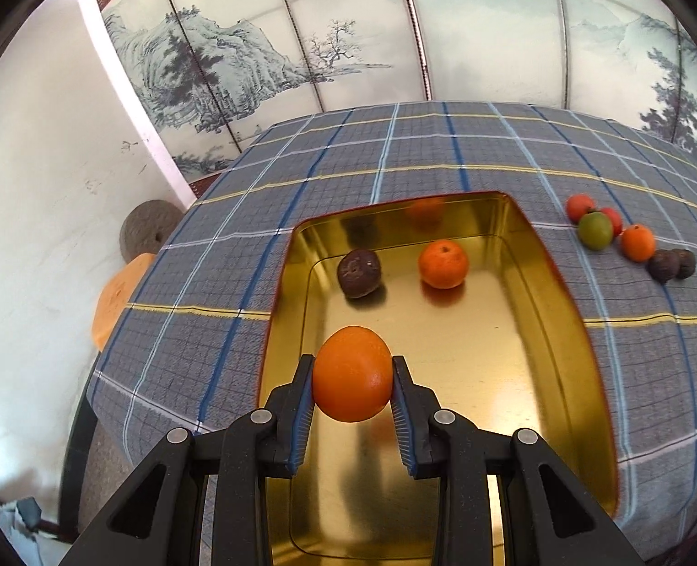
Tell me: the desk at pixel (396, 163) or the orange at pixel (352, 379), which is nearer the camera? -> the orange
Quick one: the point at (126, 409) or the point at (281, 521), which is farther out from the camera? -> the point at (126, 409)
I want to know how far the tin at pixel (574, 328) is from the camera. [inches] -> about 4.7 in
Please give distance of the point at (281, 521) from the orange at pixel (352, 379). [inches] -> about 4.8 in
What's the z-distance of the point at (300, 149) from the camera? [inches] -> about 18.3 in
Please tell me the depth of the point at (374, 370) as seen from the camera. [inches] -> about 3.8 in
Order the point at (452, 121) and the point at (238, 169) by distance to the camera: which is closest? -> the point at (452, 121)
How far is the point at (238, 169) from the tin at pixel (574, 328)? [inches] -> about 22.3 in
